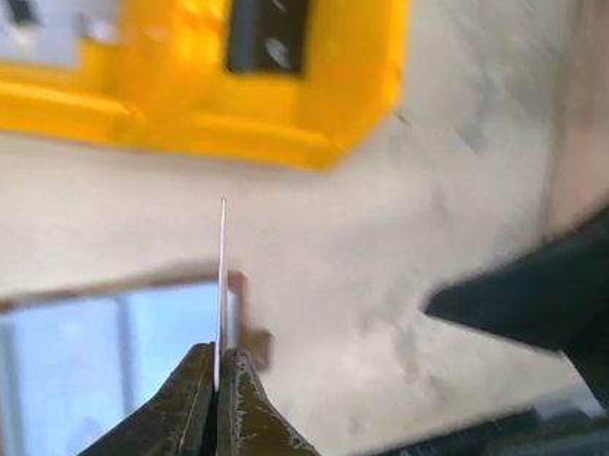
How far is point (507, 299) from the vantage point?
0.934 ft

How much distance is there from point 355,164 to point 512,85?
17.0cm

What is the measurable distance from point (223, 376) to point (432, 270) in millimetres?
398

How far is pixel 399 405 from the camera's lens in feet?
1.65

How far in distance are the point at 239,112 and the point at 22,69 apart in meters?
0.12

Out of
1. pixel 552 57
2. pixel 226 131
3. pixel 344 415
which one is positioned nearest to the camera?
pixel 226 131

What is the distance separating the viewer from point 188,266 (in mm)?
370

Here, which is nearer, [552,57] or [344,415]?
[344,415]

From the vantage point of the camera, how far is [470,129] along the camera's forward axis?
49.8 cm

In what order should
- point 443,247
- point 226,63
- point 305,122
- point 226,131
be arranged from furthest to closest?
point 443,247 → point 305,122 → point 226,63 → point 226,131

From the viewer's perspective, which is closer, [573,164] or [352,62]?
[352,62]

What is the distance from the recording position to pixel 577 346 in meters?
0.30

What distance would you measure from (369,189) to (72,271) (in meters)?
0.21

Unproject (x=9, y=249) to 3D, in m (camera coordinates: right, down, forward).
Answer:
(-0.150, 0.011, 0.308)

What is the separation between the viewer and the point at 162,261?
0.36 meters

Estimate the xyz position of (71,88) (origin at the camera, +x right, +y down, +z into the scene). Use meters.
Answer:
(-0.117, -0.070, 0.309)

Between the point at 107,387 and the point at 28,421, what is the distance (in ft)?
0.15

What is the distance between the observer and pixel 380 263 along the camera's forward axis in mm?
464

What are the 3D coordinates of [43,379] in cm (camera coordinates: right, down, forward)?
(-13.7, 7.9, 31.5)

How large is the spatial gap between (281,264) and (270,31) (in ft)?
0.47

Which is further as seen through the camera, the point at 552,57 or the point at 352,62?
the point at 552,57

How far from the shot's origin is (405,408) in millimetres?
507

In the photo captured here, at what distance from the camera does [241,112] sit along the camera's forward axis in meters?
0.37
